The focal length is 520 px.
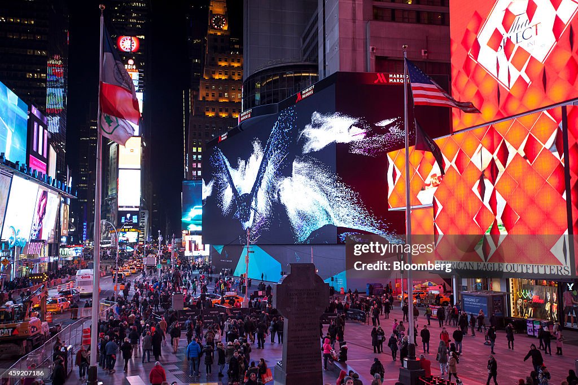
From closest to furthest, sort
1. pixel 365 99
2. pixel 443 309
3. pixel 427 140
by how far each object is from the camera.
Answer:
pixel 427 140 < pixel 443 309 < pixel 365 99

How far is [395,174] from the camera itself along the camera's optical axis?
4862 centimetres

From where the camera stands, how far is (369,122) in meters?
57.8

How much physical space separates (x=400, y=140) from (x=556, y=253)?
3000cm

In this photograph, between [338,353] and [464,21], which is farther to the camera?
[464,21]

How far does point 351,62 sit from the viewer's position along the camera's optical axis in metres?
62.9

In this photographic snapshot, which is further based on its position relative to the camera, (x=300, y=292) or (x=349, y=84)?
(x=349, y=84)

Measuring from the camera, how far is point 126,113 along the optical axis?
15336mm

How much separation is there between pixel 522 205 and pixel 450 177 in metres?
7.37

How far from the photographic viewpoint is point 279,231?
234ft

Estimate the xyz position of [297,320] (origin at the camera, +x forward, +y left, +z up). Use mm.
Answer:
(14508, -244, -3570)

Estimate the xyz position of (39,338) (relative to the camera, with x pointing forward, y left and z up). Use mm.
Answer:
(24375, 11693, -6844)

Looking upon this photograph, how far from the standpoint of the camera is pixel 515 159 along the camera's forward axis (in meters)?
32.6

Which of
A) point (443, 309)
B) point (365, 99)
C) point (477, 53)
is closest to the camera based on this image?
point (443, 309)

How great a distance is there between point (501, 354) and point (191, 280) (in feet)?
146

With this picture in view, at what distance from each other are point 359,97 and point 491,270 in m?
29.1

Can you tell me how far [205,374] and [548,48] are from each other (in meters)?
27.5

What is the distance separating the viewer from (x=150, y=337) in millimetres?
21688

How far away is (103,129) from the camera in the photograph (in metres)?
15.0

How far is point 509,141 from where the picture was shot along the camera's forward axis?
33.1m

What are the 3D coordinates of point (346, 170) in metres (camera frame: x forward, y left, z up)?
(57.41, -6.32, 2.43)

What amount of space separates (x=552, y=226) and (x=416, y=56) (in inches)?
1505

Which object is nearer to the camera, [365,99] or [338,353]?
[338,353]
